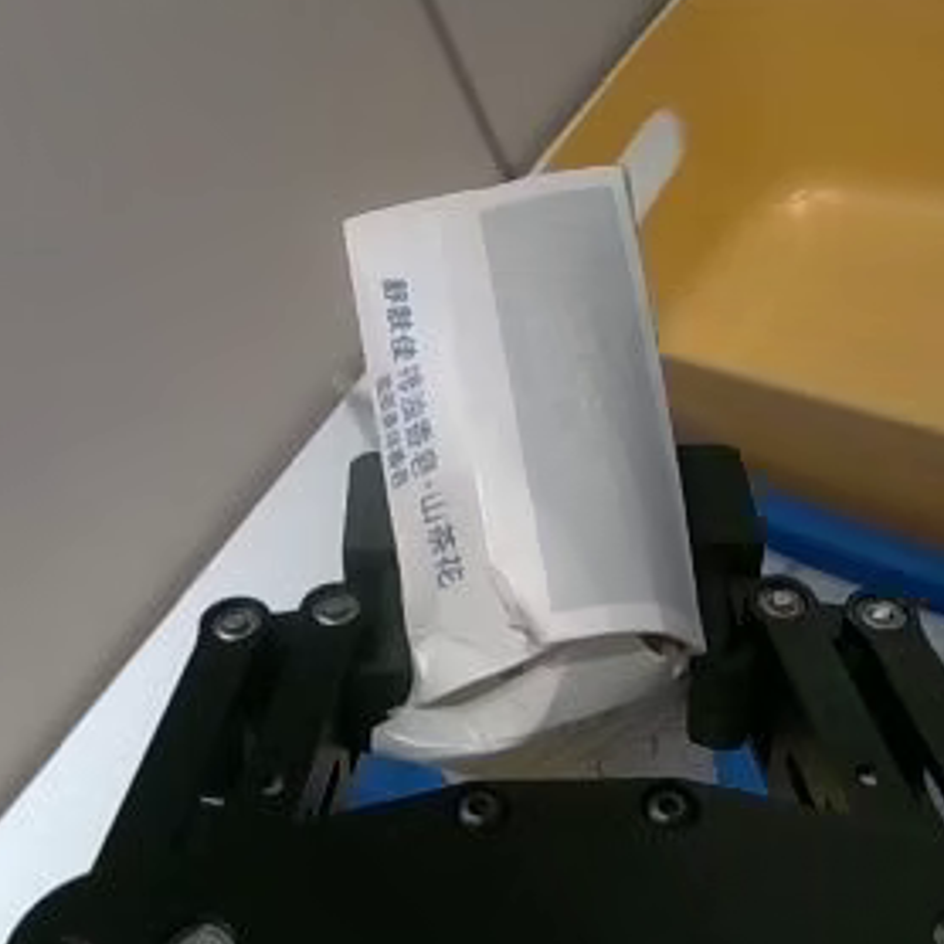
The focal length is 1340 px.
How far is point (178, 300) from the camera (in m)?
0.541
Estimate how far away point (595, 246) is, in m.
0.161
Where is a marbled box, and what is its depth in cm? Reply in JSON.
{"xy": [514, 392], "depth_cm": 15.5}
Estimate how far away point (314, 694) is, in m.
0.142
